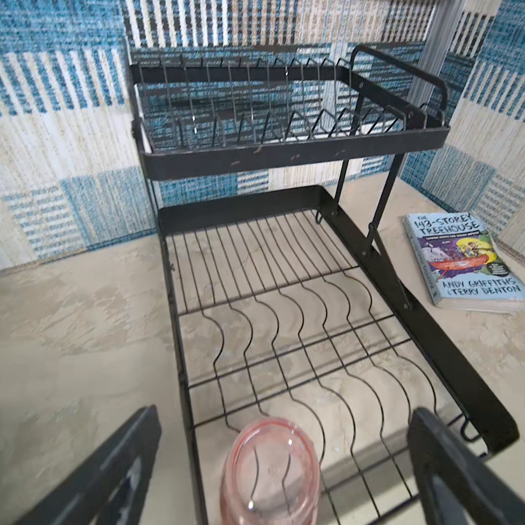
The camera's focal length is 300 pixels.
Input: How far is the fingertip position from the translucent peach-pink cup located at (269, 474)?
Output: 12.3 centimeters in a straight line.
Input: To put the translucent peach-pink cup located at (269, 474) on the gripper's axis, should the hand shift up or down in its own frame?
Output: You'd move down.
